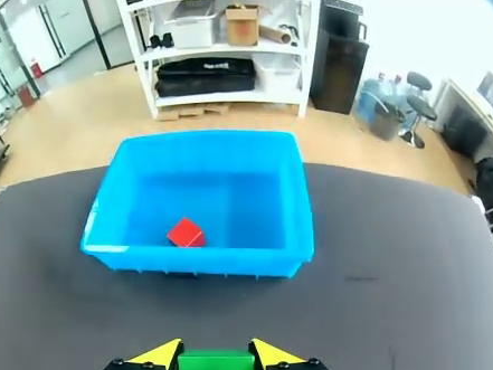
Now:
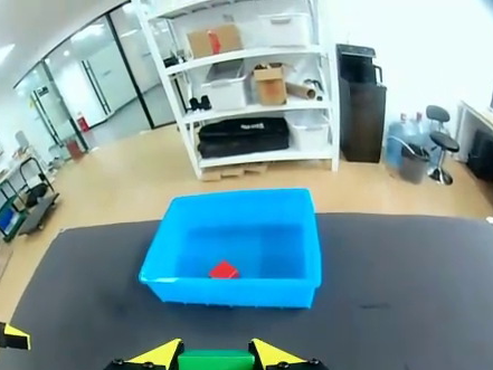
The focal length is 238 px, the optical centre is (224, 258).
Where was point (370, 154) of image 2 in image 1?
[341, 105]
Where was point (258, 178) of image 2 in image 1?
[220, 118]
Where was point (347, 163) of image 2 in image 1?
[314, 111]
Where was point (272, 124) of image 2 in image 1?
[238, 65]
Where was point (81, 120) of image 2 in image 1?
[34, 66]
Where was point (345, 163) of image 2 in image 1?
[313, 110]
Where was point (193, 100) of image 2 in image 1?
[155, 37]
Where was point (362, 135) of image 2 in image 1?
[335, 86]
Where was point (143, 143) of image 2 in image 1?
[98, 84]
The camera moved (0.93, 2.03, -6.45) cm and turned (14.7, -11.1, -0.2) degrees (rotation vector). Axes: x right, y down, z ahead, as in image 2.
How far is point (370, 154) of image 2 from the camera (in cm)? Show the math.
Match in image 1: (341, 105)
Lens distortion: too large to triangulate
Depth by eye ≈ 154.8 cm
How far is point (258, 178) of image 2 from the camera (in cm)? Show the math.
Match in image 1: (220, 118)
Lens distortion: too large to triangulate
Depth by eye ≈ 174.0 cm
